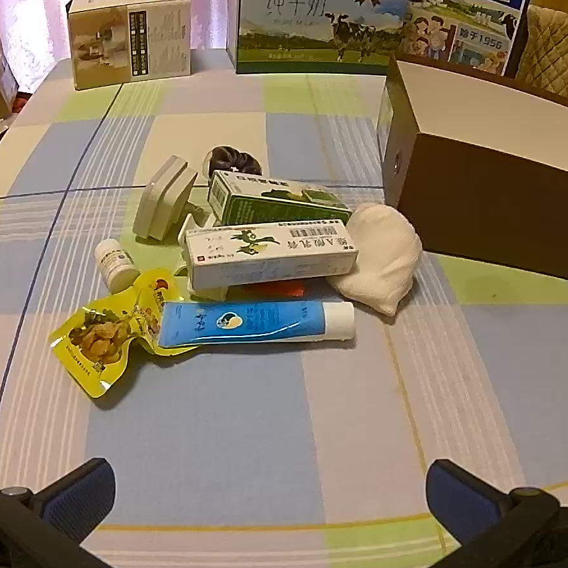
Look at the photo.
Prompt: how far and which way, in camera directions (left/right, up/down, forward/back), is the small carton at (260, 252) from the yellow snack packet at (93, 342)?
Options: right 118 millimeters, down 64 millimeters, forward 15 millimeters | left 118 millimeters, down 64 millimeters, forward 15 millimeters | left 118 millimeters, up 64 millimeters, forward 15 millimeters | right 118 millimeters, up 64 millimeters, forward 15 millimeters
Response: right 118 millimeters, up 64 millimeters, forward 15 millimeters

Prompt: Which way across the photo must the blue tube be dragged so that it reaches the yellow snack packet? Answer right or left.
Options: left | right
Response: left

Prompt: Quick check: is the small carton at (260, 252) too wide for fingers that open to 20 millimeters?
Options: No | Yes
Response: Yes

